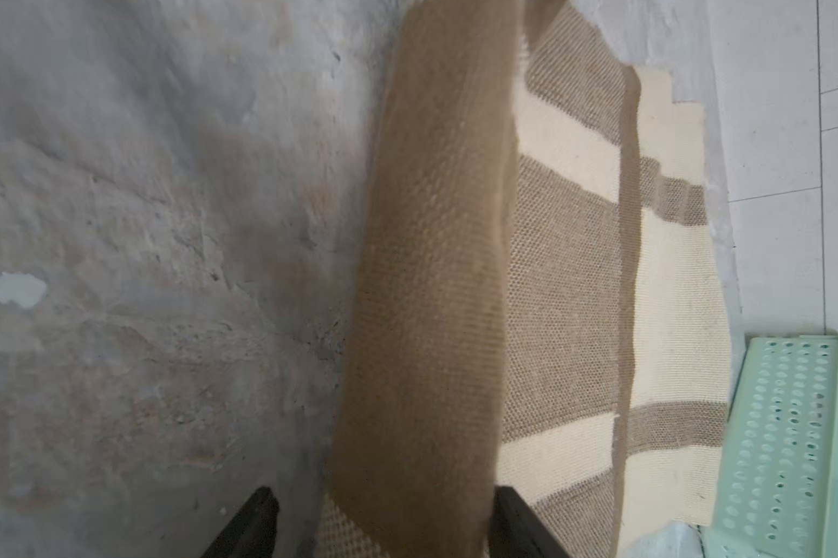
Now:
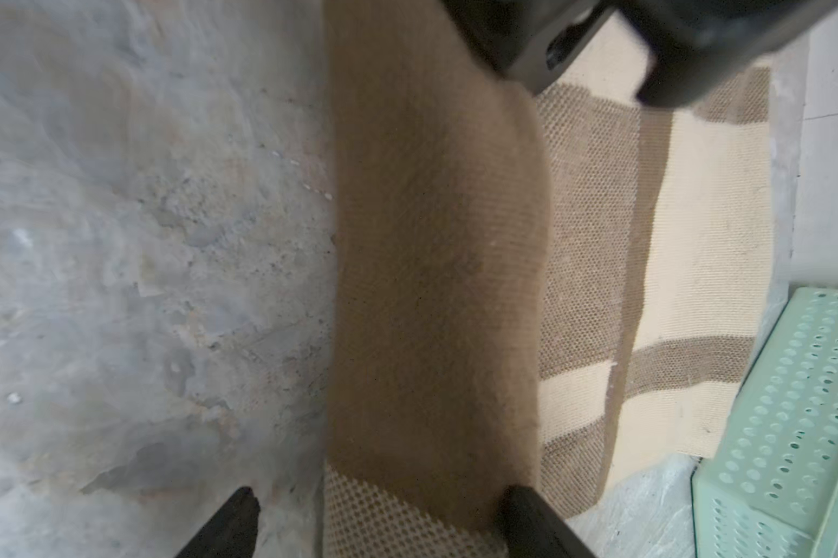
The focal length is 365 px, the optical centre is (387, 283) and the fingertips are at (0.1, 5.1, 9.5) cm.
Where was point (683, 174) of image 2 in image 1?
[653, 257]
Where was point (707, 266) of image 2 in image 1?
[679, 338]
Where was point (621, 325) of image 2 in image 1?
[619, 380]
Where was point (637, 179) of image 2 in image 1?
[621, 258]
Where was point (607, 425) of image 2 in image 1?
[615, 478]
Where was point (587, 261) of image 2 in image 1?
[590, 320]
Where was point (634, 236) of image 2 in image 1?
[622, 304]
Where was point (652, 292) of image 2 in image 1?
[640, 355]
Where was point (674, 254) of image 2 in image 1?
[653, 324]
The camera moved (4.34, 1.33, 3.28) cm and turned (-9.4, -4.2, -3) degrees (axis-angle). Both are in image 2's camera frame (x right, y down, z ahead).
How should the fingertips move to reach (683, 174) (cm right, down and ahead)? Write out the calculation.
In image 1: (653, 257)
Lens distortion: small, but non-square pixels can throw off triangulation
Depth by eye ≈ 20.1 cm
Right of the camera ≈ 16.4 cm
Down from the camera ≈ -5.7 cm
Offset = (right, down, depth) - fingertips = (16.4, -5.7, 20.1) - (0.1, 5.1, 9.5) = (16.3, -10.8, 10.6) cm
Between the fingers? no
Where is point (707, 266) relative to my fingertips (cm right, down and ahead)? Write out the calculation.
In image 1: (679, 338)
Lens distortion: small, but non-square pixels can throw off triangulation
Depth by eye ≈ 24.1 cm
Right of the camera ≈ 21.3 cm
Down from the camera ≈ -1.1 cm
Offset = (right, down, depth) - fingertips = (21.3, -1.1, 24.1) - (0.1, 5.1, 9.5) = (21.2, -6.2, 14.6) cm
Between the fingers? no
